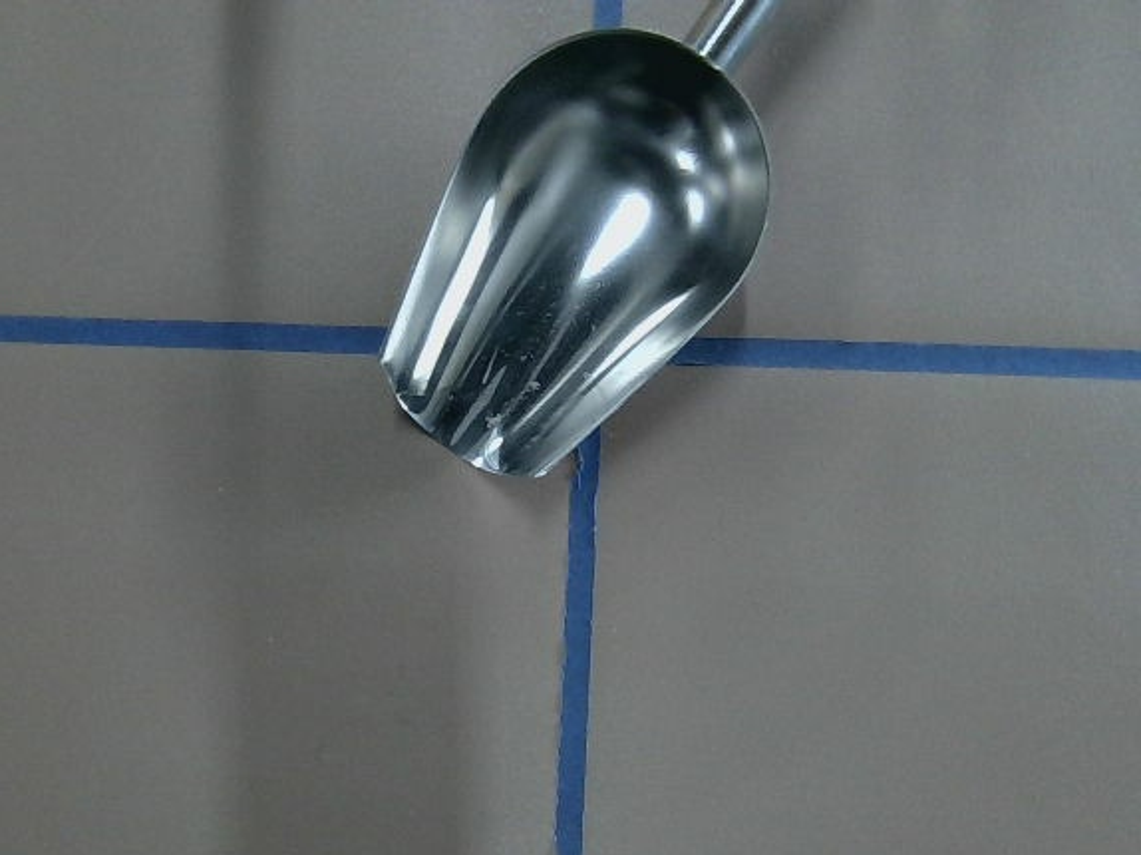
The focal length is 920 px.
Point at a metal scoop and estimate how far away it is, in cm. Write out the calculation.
Location: (583, 261)
Endpoints: (461, 158), (739, 287)
Size in pixels = sqrt((739 - 461)^2 + (287 - 158)^2) = 306 px
Physical size: about 9.7 cm
Depth = focal length * physical size / size in pixels = 920 * 9.7 / 306 = 29.2 cm
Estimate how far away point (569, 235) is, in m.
0.30
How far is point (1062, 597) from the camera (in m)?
0.32
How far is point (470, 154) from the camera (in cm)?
29.1
